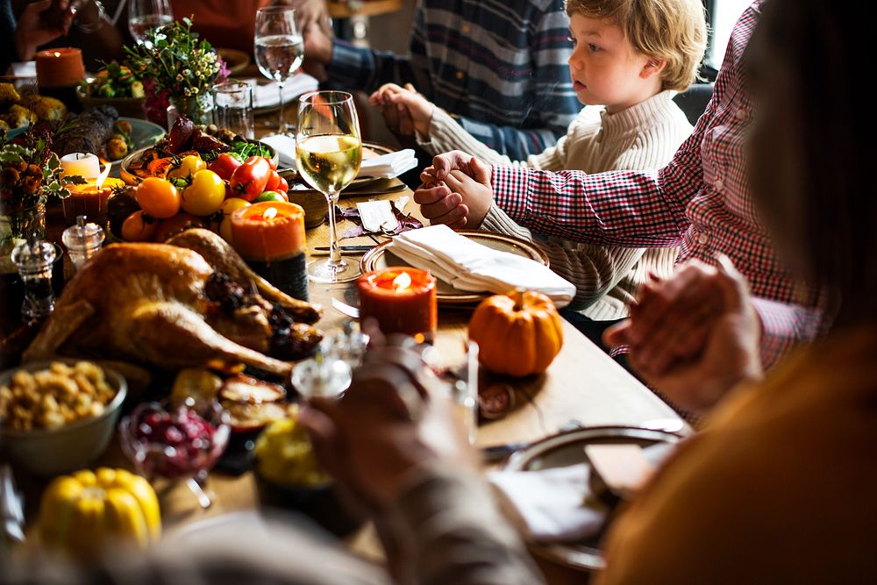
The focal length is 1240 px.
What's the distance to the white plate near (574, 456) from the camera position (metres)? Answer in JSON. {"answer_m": 1.2}
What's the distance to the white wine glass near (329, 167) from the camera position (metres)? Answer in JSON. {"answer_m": 1.5}
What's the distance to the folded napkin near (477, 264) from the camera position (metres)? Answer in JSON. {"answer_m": 1.5}
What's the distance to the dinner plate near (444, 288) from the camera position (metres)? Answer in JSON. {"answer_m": 1.5}
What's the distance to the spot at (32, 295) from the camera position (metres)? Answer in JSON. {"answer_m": 1.4}
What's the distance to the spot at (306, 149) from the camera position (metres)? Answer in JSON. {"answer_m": 1.5}
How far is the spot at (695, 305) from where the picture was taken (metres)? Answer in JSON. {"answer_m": 1.2}
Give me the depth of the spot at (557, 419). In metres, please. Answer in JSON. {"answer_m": 1.3}
